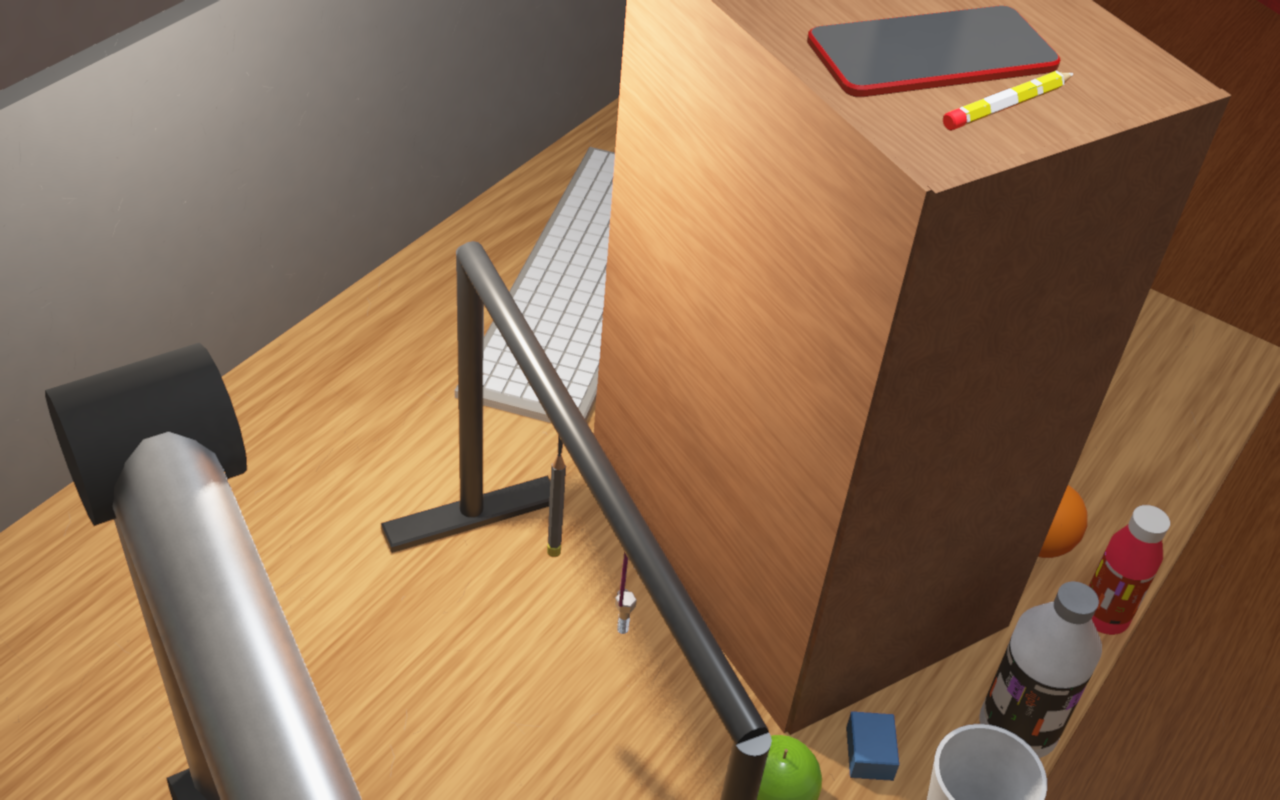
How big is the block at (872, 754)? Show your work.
Real size ≈ 5.1 cm
Edges: (872, 713), (872, 779)
Size in pixels = 779 - 713 = 66 px
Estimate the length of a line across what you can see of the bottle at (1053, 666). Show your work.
Real size ≈ 6.4 cm
Edges: (1008, 644), (1087, 683)
Size in pixels = √((1087 - 1008)² + (683 - 644)²) = 88 px
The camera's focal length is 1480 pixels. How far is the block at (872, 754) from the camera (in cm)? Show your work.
Depth = focal length × real size / size in pixels = 1480 × 5.1 / 66 = 114.4 cm
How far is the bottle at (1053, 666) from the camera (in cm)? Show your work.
Depth = focal length × real size / size in pixels = 1480 × 6.4 / 88 = 107.6 cm
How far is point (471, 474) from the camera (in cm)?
127.7
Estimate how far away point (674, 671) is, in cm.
123.1
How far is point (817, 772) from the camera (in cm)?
111.6
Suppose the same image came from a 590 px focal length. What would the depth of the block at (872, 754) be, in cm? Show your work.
Depth = focal length × real size / size in pixels = 590 × 5.1 / 66 = 45.6 cm
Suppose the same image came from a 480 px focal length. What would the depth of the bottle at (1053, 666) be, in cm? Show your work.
Depth = focal length × real size / size in pixels = 480 × 6.4 / 88 = 34.9 cm
